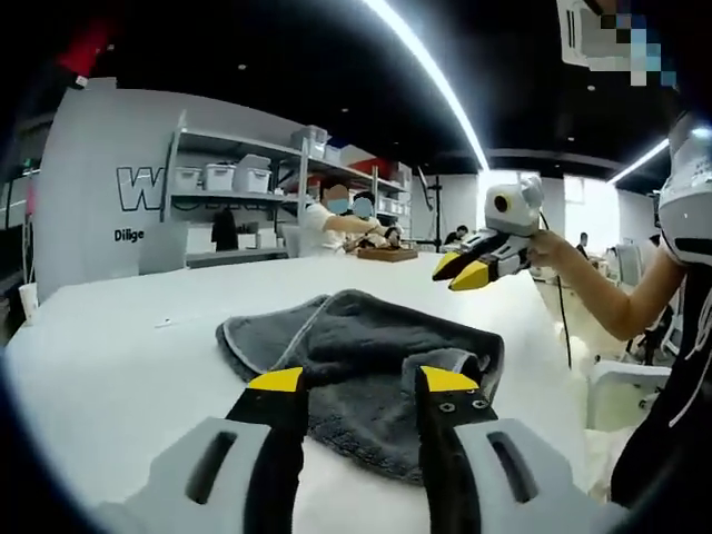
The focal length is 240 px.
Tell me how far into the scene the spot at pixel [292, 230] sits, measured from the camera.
1.742 m
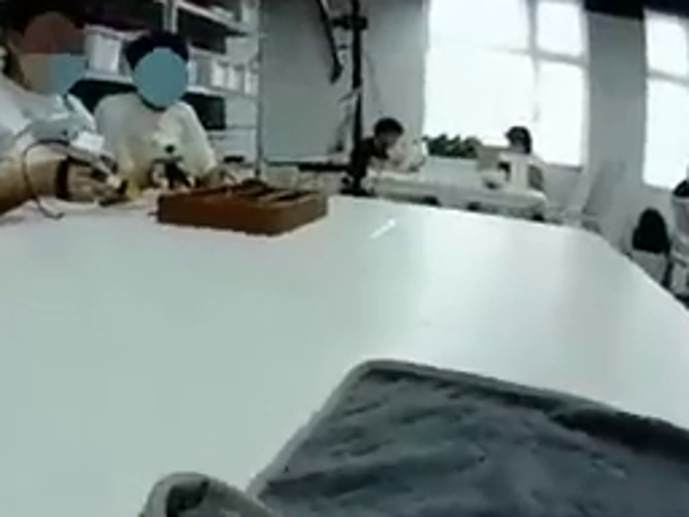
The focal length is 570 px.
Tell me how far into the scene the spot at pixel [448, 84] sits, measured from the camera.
5.653 m
